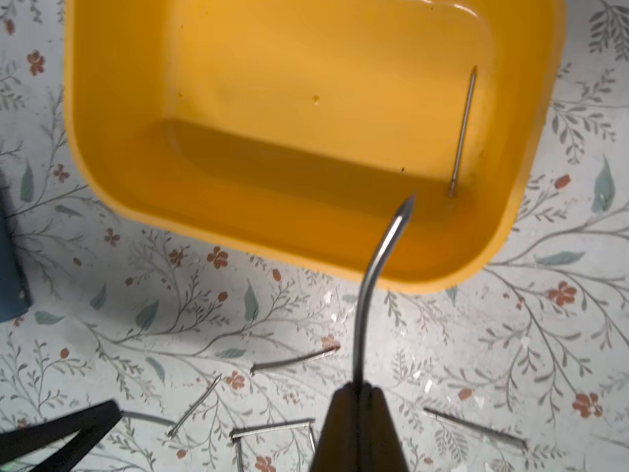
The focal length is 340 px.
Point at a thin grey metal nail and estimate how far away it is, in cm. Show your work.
Pixel: (487, 431)
Opposite edges: (424, 411), (527, 445)
Size in the image = √((527 - 424)² + (445 - 411)²) = 108 px
Physical size ≈ 7.5 cm
Distance = focal length × physical size / size in the image = 340 × 7.5 / 108 = 23.6 cm
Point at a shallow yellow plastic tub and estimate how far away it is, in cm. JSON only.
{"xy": [277, 43], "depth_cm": 22.6}
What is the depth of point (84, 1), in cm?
17.9
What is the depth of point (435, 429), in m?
0.26
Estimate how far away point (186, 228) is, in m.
0.19
